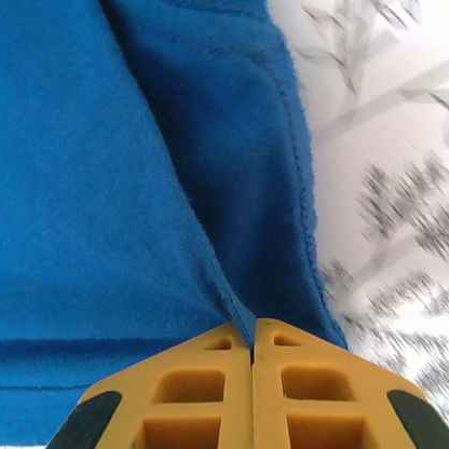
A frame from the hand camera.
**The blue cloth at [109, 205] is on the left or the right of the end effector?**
left

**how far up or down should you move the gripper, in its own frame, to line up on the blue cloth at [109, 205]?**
up: 18 mm

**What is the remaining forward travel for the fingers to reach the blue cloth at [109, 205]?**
31 mm

